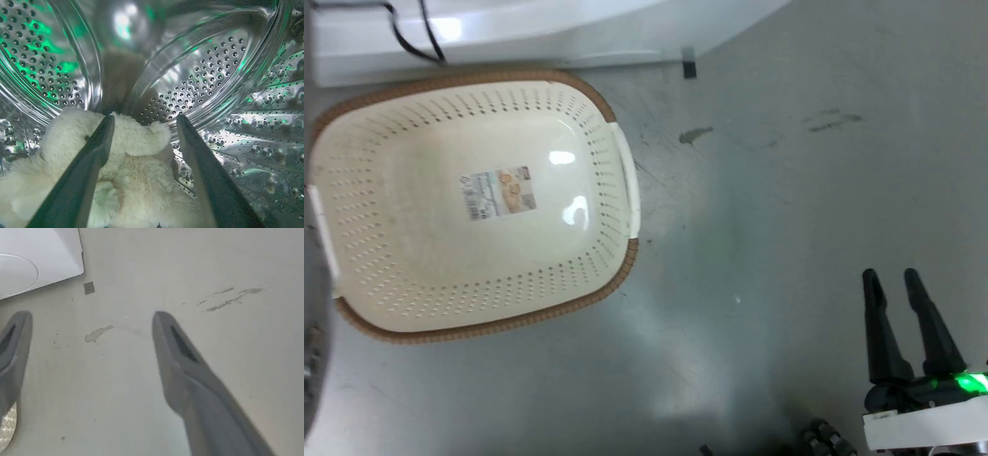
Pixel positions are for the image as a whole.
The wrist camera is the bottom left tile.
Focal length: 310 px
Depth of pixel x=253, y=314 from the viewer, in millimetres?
435
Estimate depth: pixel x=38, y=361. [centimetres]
44.0
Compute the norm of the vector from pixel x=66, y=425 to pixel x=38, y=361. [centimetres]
10.2
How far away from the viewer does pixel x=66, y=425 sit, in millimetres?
411
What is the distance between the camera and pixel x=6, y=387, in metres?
0.079
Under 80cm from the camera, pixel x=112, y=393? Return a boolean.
true
